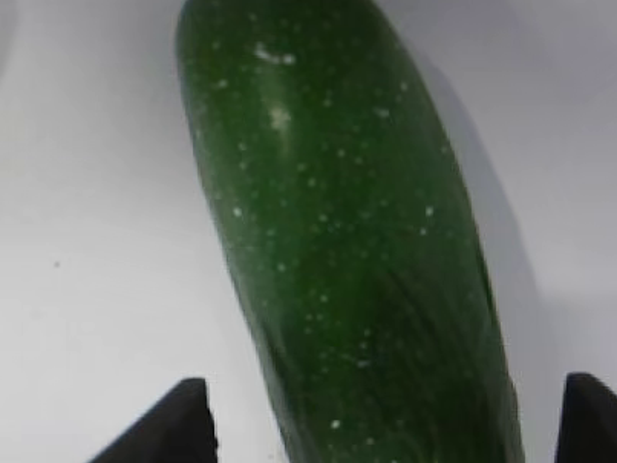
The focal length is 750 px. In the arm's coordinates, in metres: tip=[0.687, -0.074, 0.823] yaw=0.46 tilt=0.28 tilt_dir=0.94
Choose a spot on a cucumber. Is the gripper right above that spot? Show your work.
Cucumber: pixel (360, 328)
Where the gripper would land: (385, 427)
Offset right in the picture: about -0.005 m
Offset up in the picture: about 0.018 m
Picture right, in the arm's axes = (cos(yaw), sin(yaw)) = (cos(0.46), sin(0.46)) = (0.896, 0.444)
Picture up, in the arm's axes = (-sin(yaw), cos(yaw)) = (-0.444, 0.896)
Move = offset right * picture right + offset up * picture up = -0.005 * (0.896, 0.444) + 0.018 * (-0.444, 0.896) = (-0.012, 0.014) m
Goal = tip + move = (0.687, -0.074) + (-0.012, 0.014) = (0.675, -0.060) m
Distance to move = sqrt((-0.012)^2 + 0.014^2) = 0.018 m
Lined up (within 0.02 m)? 0.018 < 0.02, so yes
